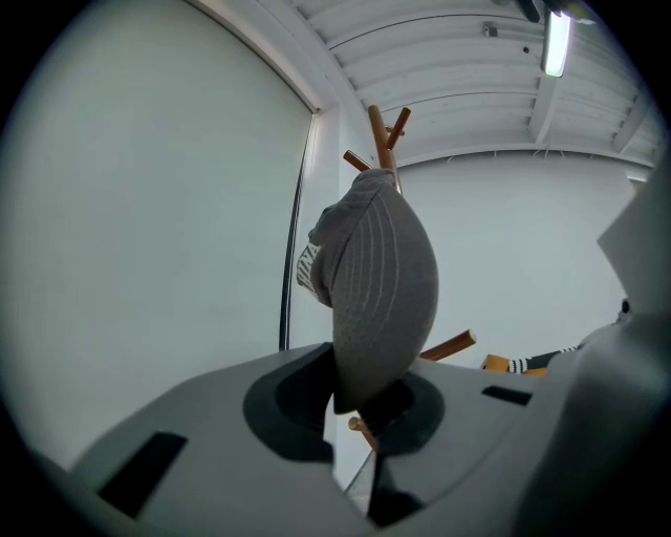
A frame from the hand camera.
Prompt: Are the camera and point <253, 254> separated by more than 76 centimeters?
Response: no

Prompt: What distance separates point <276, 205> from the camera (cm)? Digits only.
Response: 61.2

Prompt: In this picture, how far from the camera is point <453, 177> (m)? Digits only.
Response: 1.255

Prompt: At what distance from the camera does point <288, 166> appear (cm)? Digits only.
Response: 67.3

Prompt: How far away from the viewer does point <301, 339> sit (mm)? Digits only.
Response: 587

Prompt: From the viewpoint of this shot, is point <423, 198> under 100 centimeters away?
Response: no

